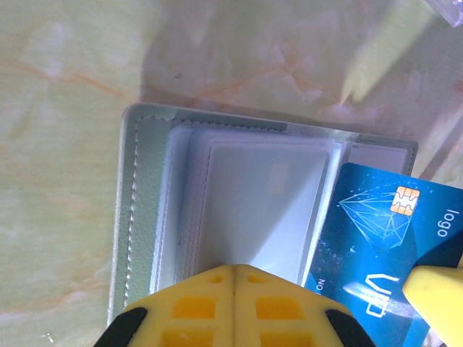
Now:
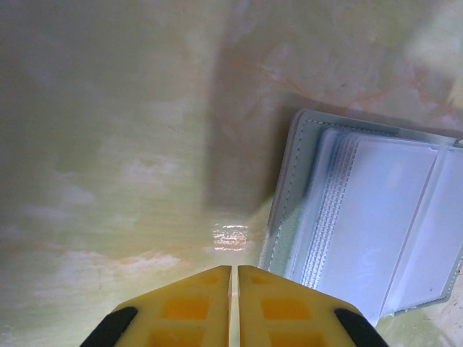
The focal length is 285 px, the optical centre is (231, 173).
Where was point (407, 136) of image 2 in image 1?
[286, 132]
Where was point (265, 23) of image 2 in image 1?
out of view
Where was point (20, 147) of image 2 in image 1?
out of view
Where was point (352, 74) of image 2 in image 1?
[188, 61]
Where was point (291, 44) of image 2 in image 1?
[68, 24]
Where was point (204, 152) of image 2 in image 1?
out of view
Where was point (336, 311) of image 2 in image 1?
on the gripper
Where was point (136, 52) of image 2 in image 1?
out of view
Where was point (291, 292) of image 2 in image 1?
on the gripper
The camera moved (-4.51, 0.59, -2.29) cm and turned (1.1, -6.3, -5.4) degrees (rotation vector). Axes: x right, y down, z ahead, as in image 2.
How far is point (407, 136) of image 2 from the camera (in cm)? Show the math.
Same point in image 1: (286, 132)
Lens distortion: small
With the camera's turn undone = (286, 132) rotated by (-1.1, 6.3, 5.4) degrees = (323, 143)
Disparity in x = 323 − 407 = -84 px
Pixels from centre = 323 − 231 = 92 px
Depth = (focal length × move right − pixels from centre × move ahead) ÷ disparity = (285 × (-4.51) − 92 × (-2.29)) ÷ (-84) = (-1285.35 − (-210.68)) ÷ (-84) = -1074.67 ÷ (-84) = 12.8 cm
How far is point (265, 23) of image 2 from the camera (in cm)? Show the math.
Same point in image 1: out of view, so can't triangulate
Depth ≈ 8.4 cm
